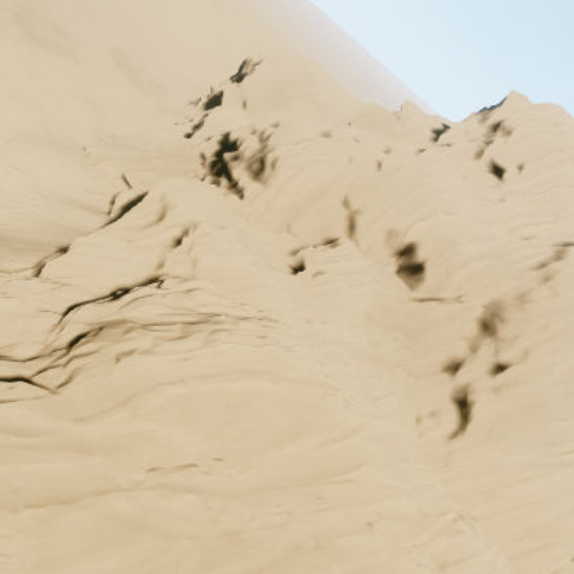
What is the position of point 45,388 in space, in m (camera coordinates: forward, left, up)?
(12.77, 7.42, -3.12)

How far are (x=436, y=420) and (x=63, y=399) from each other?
20106 millimetres

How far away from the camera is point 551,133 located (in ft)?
121

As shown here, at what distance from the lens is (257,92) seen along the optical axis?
53523 mm

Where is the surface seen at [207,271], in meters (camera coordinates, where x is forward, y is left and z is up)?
(21.35, 3.90, 0.70)

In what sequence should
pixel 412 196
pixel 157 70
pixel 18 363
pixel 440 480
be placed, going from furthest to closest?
pixel 157 70
pixel 412 196
pixel 440 480
pixel 18 363

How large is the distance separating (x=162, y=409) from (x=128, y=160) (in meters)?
31.8

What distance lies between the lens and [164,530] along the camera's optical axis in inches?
494

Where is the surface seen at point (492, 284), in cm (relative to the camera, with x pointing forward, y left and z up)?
(2836, -1243, -3)

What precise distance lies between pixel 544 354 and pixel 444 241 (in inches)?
323

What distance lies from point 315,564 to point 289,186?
22571mm

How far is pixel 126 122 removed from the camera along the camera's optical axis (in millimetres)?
49897

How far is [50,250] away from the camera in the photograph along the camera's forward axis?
27026mm

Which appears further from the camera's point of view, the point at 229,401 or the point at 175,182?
the point at 175,182

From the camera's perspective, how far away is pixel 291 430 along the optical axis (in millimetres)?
15680

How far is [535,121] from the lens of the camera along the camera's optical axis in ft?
123

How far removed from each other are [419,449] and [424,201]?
14376 mm

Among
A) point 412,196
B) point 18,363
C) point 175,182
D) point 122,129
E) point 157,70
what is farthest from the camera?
point 157,70

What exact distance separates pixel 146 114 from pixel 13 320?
45.5 m

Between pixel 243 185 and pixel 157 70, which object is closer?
pixel 243 185

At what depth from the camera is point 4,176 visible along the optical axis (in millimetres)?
30680

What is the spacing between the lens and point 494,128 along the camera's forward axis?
126 ft

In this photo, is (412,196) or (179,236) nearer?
(179,236)
